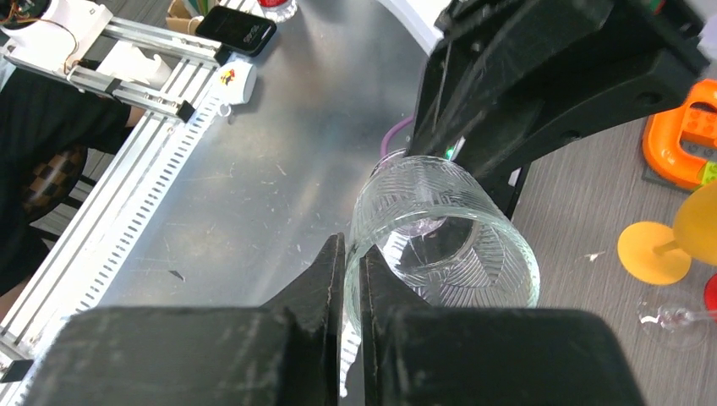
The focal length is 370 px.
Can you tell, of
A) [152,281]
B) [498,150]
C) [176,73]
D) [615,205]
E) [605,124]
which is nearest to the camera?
[605,124]

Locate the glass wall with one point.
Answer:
[448,237]

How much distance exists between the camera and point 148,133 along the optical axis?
0.598m

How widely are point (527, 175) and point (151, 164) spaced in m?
0.559

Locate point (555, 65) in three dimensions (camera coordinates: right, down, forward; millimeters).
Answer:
(82, -58, 153)

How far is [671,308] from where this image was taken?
40.1 centimetres

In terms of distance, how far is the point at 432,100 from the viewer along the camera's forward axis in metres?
0.207

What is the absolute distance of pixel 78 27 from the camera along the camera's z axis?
25.03 inches

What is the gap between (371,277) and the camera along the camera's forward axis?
0.326 feet

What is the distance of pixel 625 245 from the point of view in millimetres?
428

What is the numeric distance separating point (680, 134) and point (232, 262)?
0.586m

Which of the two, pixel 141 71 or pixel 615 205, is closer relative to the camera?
pixel 615 205

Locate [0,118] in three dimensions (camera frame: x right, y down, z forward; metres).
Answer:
(-0.687, -0.163, 0.693)

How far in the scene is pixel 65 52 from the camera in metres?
0.628

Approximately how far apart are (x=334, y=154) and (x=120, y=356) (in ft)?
1.659

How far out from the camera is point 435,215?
4.95 inches

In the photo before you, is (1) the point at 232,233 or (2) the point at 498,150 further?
(1) the point at 232,233

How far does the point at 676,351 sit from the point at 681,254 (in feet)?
0.353
